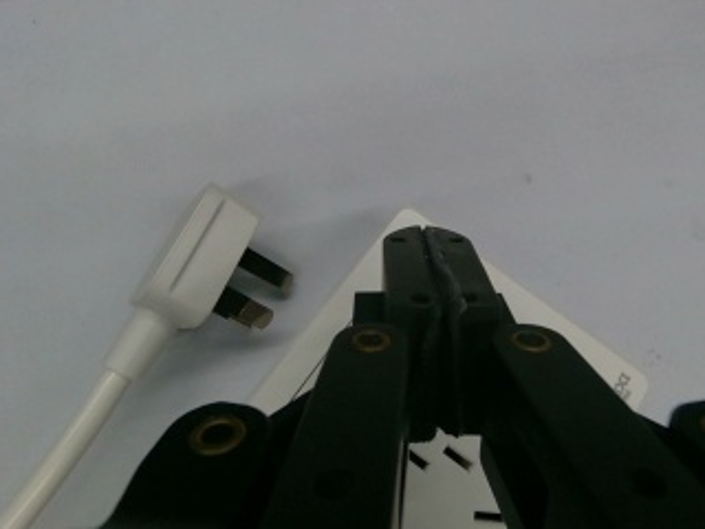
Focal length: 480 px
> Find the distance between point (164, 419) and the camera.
Around 14.5 centimetres.
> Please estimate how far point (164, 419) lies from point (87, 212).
Roughly 7.1 centimetres in a straight line.
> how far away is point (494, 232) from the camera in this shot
Close to 16.1 centimetres.
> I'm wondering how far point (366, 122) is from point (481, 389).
I get 11.8 centimetres.
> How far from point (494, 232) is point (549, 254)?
Looks like 2.0 centimetres.
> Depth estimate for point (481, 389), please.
7.9 centimetres, roughly.
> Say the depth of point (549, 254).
The depth is 16.0 centimetres.
